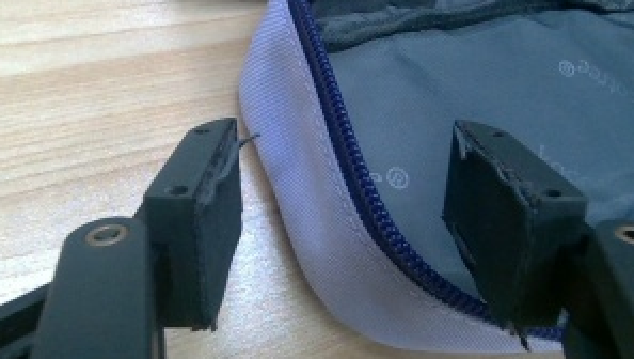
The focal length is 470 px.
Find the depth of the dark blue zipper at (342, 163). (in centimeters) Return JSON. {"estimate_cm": 9.3}
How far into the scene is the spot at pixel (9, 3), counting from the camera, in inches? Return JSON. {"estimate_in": 5.3}
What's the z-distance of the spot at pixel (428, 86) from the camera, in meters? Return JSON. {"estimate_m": 0.145}
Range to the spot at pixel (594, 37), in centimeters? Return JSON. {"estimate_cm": 18.0}
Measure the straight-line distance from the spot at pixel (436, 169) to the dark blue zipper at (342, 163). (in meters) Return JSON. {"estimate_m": 0.048}
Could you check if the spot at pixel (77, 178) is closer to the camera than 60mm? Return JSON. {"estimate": false}
